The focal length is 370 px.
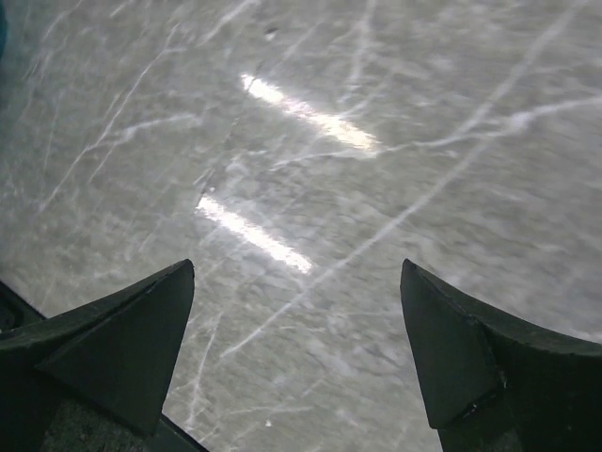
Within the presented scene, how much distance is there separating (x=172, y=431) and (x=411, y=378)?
275mm

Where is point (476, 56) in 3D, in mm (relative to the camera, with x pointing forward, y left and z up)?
(299, -137, 137)

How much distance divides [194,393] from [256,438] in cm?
8.2

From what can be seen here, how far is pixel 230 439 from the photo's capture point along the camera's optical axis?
39.0 cm

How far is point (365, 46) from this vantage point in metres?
0.325

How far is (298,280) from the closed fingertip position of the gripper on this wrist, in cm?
21.0

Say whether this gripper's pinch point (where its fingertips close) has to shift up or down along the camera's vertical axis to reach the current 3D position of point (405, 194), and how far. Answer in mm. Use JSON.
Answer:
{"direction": "up", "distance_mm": 44}

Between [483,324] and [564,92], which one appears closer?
[483,324]

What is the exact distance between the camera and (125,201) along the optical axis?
1.357 feet

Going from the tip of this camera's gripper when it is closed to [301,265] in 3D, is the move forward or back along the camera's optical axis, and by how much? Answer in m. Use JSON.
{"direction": "forward", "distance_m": 0.205}

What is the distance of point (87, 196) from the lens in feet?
1.408

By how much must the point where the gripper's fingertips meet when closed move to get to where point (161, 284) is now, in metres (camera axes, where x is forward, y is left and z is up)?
(-0.031, 0.042, -0.001)

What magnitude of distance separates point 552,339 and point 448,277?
25.2 cm

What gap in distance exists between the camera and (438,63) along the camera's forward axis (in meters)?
0.308

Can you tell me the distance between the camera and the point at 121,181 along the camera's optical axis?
0.413 metres

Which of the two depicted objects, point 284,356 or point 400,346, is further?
point 284,356

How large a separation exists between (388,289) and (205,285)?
189mm

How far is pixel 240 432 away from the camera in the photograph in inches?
15.18

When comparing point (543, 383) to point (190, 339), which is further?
point (190, 339)

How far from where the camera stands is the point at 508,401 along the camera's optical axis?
68mm

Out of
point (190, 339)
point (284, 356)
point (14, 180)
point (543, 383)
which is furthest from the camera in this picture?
point (14, 180)

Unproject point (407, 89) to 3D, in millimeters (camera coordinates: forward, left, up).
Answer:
(317, -85, 115)

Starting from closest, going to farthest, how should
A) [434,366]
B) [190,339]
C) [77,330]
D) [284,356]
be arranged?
[77,330] → [434,366] → [284,356] → [190,339]

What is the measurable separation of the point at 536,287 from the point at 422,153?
0.143 m

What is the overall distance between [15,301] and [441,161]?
0.541m

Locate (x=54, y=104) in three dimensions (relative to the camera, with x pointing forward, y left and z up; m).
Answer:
(0.437, 0.304, 0.143)

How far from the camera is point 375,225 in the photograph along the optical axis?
33.1cm
